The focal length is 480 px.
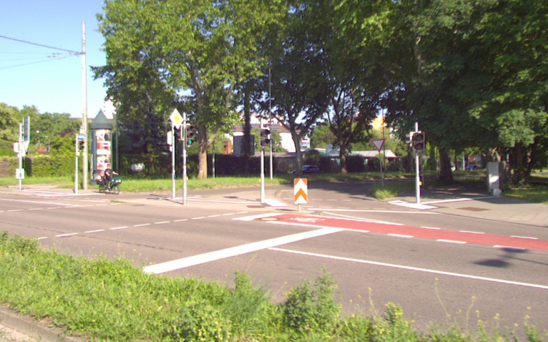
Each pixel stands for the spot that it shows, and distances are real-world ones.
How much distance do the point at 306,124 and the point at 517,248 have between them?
36.8 m

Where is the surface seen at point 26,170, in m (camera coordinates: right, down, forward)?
(-24.30, -0.05, 45.14)

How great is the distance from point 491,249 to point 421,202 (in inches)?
507

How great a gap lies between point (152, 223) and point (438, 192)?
17.7 m

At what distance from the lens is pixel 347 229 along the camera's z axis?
11428 mm

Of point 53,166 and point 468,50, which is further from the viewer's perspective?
point 53,166

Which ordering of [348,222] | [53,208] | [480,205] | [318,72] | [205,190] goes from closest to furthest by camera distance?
1. [348,222]
2. [53,208]
3. [480,205]
4. [205,190]
5. [318,72]

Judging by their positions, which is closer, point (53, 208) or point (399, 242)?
point (399, 242)

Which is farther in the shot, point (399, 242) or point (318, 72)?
point (318, 72)

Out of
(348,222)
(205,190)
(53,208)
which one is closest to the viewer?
(348,222)

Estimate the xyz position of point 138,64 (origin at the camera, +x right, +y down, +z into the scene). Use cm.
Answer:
(-1111, -851, 3800)

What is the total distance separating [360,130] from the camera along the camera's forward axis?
61694 mm

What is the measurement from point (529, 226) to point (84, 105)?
86.7ft

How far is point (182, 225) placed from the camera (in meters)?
12.1

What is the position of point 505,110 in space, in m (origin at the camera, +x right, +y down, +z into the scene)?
(9.22, -2.38, 19.80)

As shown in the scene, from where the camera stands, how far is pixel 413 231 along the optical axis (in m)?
11.5

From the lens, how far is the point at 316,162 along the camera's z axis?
2902 inches

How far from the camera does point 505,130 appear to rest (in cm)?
1964

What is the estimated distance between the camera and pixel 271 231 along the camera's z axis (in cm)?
1106

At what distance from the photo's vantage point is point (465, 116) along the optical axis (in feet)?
74.0

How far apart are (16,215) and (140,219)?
4.51 metres

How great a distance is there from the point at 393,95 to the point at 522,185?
32.5 meters

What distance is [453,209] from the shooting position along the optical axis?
739 inches
